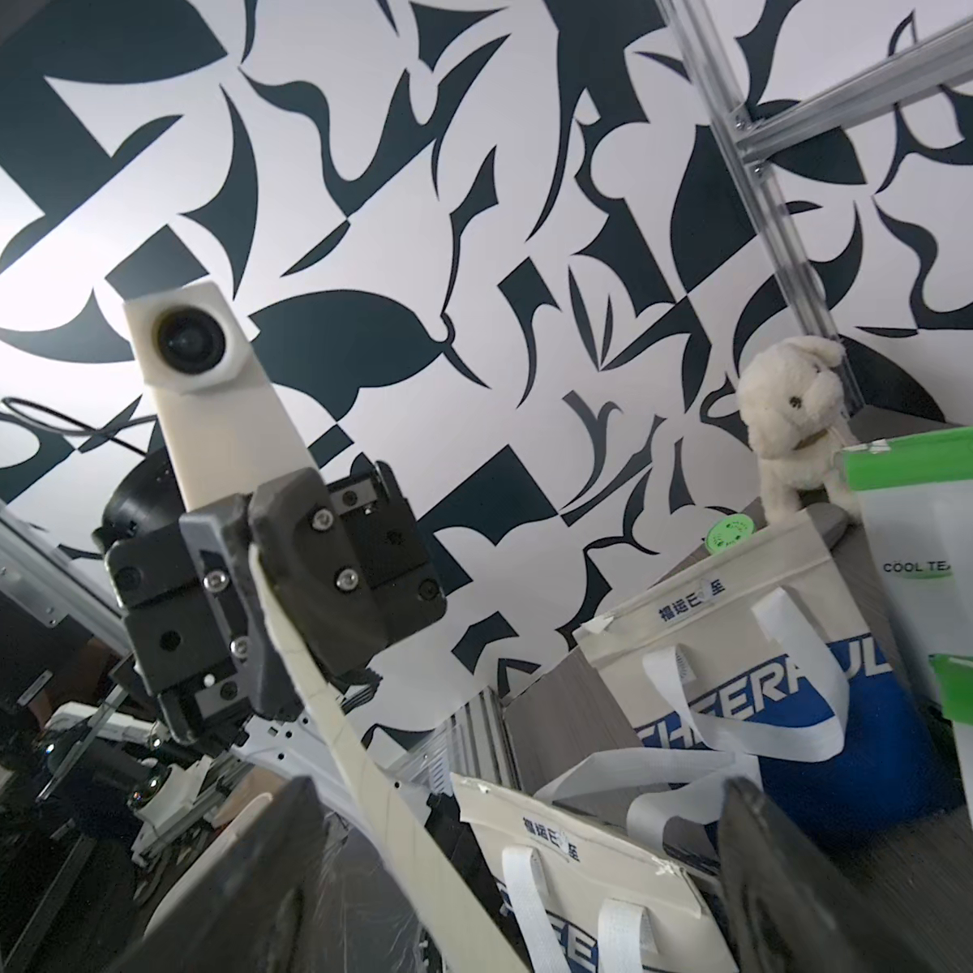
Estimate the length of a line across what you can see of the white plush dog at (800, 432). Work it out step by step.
Actual size ≈ 12.1 cm
Opposite edges: (749, 441), (846, 426)
Size in pixels = √((846 − 749)² + (441 − 426)²) = 98 px
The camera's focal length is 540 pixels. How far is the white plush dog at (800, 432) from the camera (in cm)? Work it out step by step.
Distance = focal length × actual size / size in pixels = 540 × 12.1 / 98 = 66.7 cm
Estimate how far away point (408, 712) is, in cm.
87.7
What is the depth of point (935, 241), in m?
0.58
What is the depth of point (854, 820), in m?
0.42
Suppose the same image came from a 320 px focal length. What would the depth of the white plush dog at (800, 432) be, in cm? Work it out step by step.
Distance = focal length × actual size / size in pixels = 320 × 12.1 / 98 = 39.5 cm
